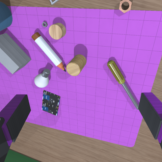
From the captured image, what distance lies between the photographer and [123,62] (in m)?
0.295

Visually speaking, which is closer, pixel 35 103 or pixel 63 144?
pixel 35 103

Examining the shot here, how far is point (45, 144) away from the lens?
56.6cm

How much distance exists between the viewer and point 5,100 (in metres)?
0.494

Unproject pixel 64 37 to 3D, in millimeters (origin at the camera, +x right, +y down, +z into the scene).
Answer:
(-36, -95, 308)

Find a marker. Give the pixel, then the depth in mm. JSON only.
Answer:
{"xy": [48, 50], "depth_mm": 318}

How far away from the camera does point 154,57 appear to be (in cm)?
27.1

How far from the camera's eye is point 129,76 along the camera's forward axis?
12.10 inches

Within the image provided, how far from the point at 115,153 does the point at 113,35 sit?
38.6 cm

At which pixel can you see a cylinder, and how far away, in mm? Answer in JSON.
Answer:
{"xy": [76, 65], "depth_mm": 278}

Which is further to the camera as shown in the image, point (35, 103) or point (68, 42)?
point (35, 103)

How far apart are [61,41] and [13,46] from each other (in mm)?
122

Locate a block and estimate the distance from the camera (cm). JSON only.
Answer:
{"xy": [7, 52], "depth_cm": 32.5}

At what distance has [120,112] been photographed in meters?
0.368

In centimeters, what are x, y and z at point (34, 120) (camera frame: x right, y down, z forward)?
(-16.6, 14.1, 50.5)

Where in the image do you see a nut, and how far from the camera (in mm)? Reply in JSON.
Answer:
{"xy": [128, 9], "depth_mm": 235}

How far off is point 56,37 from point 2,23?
0.116 m

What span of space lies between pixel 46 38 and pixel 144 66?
22.4 centimetres

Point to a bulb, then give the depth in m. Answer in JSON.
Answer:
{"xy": [42, 78], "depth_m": 0.350}

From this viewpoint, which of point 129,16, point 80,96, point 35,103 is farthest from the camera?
point 35,103

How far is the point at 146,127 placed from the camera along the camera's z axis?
36.7cm

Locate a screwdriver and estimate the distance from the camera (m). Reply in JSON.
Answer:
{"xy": [121, 80], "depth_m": 0.301}

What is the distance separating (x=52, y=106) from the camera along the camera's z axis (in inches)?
17.13
